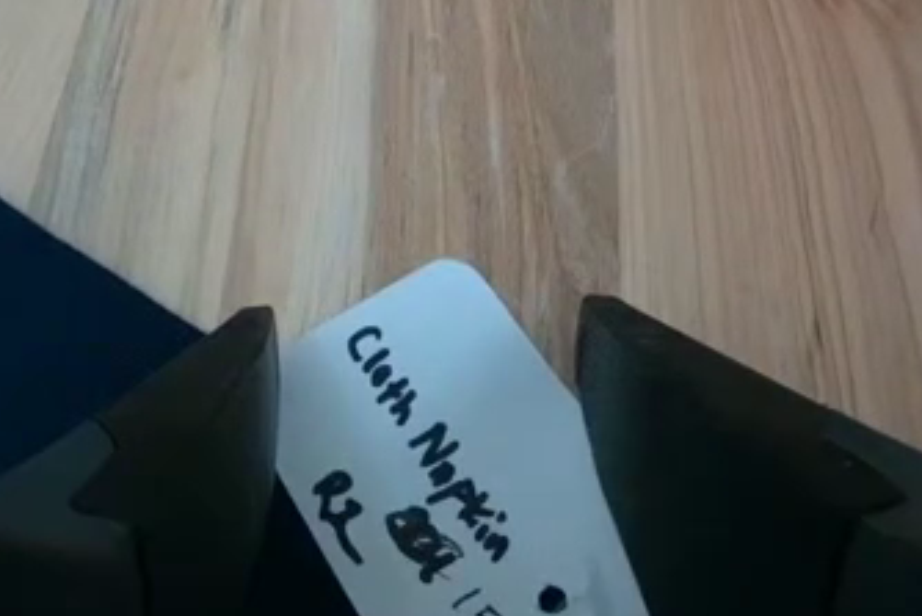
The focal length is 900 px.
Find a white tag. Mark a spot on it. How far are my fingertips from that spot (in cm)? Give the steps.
Where the fingertips would meet: at (423, 341), depth ≈ 11.0 cm
White tag: at (432, 435), depth ≈ 10.5 cm
Forward = object depth − fingertip depth = 10.5 − 11.0 = -0.5 cm
Right of the fingertips ≈ 0.1 cm
Down from the fingertips ≈ 1.0 cm
Distance = √(forward² + right² + down²) = √((-0.5)² + 0.1² + 1.0²) = 1.1 cm
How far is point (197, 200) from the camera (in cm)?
13.5
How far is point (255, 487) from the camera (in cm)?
9.0
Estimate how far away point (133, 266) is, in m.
0.13
